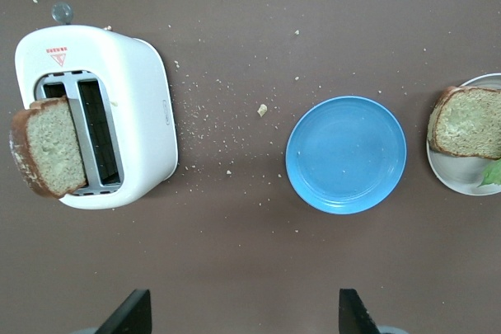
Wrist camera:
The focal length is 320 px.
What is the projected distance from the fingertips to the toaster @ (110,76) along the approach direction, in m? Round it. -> Still 0.22 metres.
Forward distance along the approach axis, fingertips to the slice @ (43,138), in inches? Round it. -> Approximately 7 inches.
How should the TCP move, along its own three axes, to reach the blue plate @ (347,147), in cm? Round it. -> Move 15 centimetres right, 8 centimetres up and 38 centimetres forward.
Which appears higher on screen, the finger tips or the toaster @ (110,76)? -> In the image, the toaster @ (110,76) appears higher than the finger tips.
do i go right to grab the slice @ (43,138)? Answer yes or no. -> no
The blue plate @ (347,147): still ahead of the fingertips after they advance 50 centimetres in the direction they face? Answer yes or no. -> no
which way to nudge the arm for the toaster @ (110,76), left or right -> Easy: left.
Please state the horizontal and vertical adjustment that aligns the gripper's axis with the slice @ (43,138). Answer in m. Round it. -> The in-plane displacement from the gripper axis to the slice @ (43,138) amounts to 0.23 metres left and 0.09 metres up.
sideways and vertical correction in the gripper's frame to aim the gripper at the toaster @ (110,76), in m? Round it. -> The in-plane displacement from the gripper axis to the toaster @ (110,76) amounts to 0.17 metres left and 0.16 metres up.
